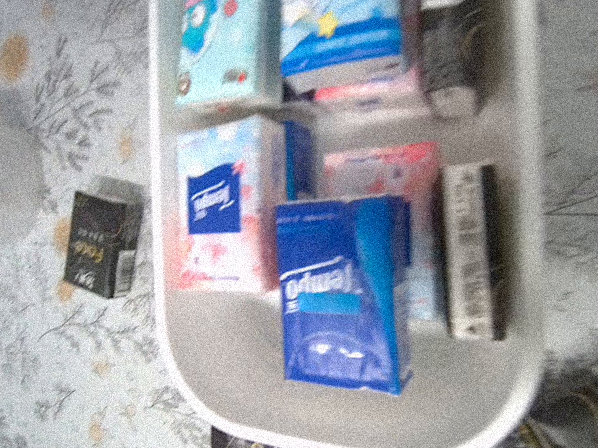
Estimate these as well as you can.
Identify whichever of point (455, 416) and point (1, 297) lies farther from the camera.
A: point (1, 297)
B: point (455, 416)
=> A
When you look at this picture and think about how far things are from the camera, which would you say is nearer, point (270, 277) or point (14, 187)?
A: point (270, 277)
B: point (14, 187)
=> A
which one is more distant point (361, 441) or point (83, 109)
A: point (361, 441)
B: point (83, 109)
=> B
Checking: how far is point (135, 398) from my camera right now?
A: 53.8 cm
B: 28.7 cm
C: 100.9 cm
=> B
